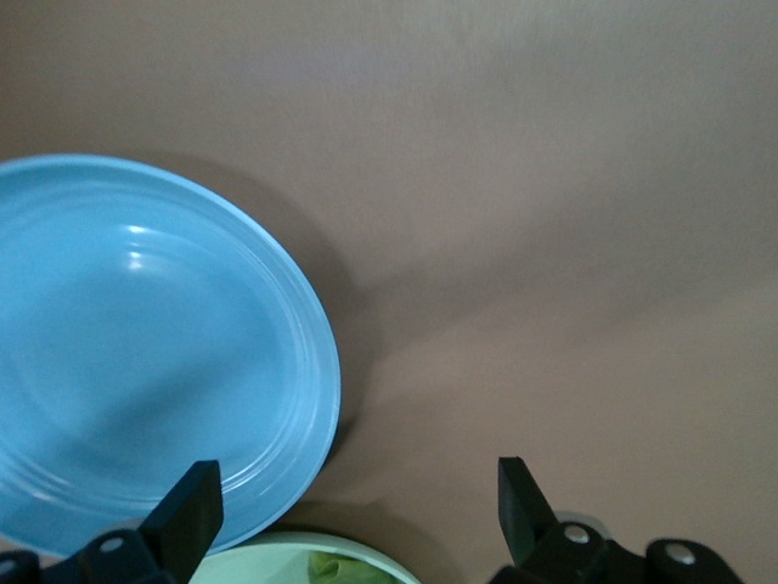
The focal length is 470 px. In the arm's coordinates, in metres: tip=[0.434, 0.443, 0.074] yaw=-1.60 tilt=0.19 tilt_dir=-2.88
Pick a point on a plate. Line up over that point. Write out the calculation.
Plate: at (168, 343)
Spot straight below the gripper: (360, 369)
Gap right in the image ≈ -0.091 m
Gap up in the image ≈ 0.019 m
Image right, in the arm's axes = (cos(yaw), sin(yaw)) = (cos(-1.60), sin(-1.60)) = (-0.029, -1.000)
Image up, in the arm's axes = (-sin(yaw), cos(yaw)) = (1.000, -0.029)
Move = gap right × image right + gap up × image up = -0.091 × (-0.029, -1.000) + 0.019 × (1.000, -0.029) = (0.022, 0.090) m
Goal = tip + move = (0.434, 0.443) + (0.022, 0.090) = (0.456, 0.533) m
Length of the move = √(0.022² + 0.090²) = 0.093 m
Lined up to begin with (within 0.02 m)? 0.093 ≥ 0.02, so no
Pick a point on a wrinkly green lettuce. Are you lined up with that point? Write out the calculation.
Wrinkly green lettuce: at (328, 565)
Spot straight below the gripper: (360, 369)
Gap right in the image ≈ -0.020 m
Gap up in the image ≈ -0.104 m
Image right, in the arm's axes = (cos(yaw), sin(yaw)) = (cos(-1.60), sin(-1.60)) = (-0.029, -1.000)
Image up, in the arm's axes = (-sin(yaw), cos(yaw)) = (1.000, -0.029)
Move = gap right × image right + gap up × image up = -0.020 × (-0.029, -1.000) + (-0.104) × (1.000, -0.029) = (-0.103, 0.023) m
Goal = tip + move = (0.434, 0.443) + (-0.103, 0.023) = (0.331, 0.466) m
Length of the move = √((-0.103)² + 0.023²) = 0.106 m
Lined up (within 0.02 m)? 0.106 ≥ 0.02, so no
